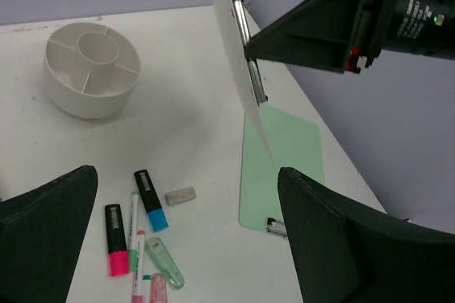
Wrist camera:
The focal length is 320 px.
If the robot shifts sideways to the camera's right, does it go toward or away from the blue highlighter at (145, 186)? away from
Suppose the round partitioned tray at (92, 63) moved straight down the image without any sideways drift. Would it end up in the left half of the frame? yes
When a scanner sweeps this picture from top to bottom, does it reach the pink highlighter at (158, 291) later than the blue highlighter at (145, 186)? yes
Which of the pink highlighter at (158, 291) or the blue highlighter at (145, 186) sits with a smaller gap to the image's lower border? the pink highlighter
